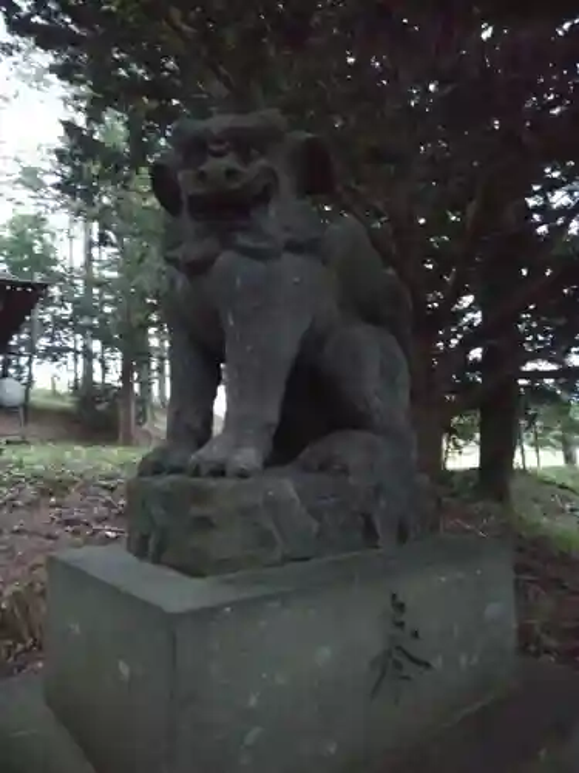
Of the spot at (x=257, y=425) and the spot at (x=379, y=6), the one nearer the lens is the spot at (x=257, y=425).
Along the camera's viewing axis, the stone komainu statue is 2.22 m out.
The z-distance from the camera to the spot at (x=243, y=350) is 2.21 m.
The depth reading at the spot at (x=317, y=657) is 2.08 m.
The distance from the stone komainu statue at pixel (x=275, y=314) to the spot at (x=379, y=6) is 1.41 m.
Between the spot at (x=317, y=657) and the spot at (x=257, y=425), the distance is 0.45 m.
